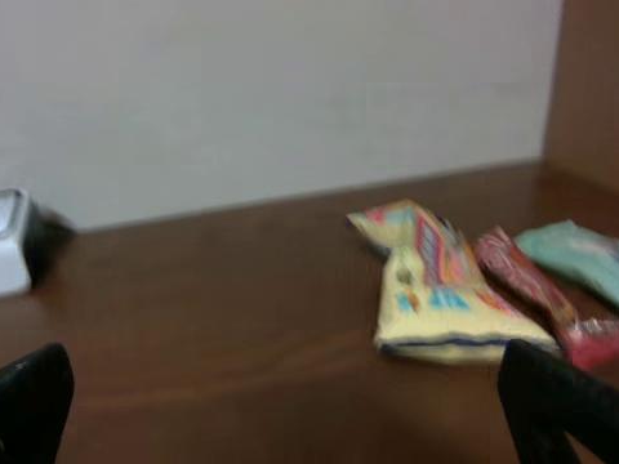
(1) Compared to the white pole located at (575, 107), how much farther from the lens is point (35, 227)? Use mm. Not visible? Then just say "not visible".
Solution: not visible
(2) Compute the norm of the vector from point (268, 179) to point (299, 61). Use mm.
Solution: 169 mm
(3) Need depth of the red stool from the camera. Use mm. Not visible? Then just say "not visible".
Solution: not visible
(4) Give a pixel on the yellow packet, and its distance along the optical axis in mm. Not visible? Then just say "not visible".
Solution: (439, 286), 324 mm
